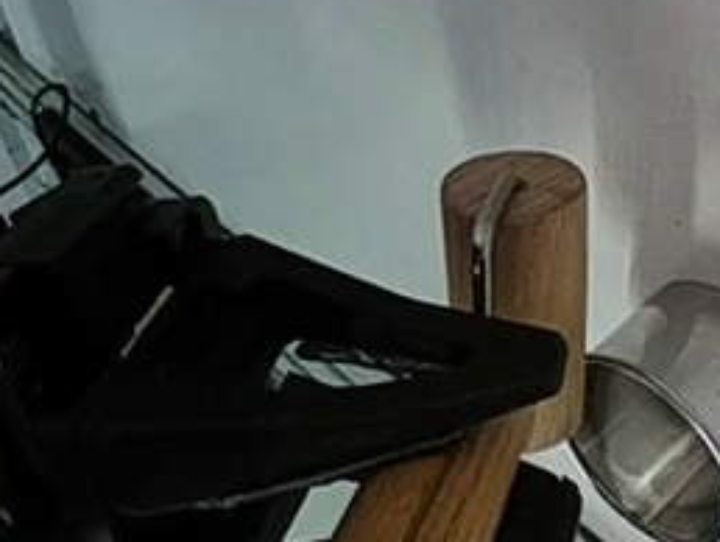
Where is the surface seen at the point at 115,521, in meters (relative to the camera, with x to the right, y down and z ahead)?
(-0.042, 0.045, 0.165)

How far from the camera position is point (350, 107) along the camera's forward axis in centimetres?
32.2

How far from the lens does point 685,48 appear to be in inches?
7.47

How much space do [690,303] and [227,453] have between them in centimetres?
12.2

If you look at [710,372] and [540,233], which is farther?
[710,372]

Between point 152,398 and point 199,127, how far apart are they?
30.4cm

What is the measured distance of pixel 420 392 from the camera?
16.4 centimetres

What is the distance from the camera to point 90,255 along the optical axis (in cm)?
18.0

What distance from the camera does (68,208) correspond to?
0.615 ft

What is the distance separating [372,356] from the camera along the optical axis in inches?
7.32

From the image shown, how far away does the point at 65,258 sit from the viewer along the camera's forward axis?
0.570 feet

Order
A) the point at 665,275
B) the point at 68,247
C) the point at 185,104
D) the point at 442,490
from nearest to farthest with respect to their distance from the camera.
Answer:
the point at 442,490, the point at 68,247, the point at 665,275, the point at 185,104

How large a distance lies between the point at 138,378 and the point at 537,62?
126mm

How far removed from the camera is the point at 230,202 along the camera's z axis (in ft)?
1.564

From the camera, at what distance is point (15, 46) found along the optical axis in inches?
26.72

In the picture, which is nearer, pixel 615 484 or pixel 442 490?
pixel 442 490

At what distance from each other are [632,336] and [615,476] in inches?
1.93

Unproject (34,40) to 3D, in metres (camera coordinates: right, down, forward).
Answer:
(-0.221, -0.158, 0.618)

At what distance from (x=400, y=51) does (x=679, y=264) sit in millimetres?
103

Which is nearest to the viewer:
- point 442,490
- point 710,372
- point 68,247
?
point 442,490

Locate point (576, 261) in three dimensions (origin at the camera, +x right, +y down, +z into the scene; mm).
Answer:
(44, -2, 191)

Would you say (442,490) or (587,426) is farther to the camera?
(587,426)

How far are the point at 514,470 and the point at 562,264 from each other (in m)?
0.044
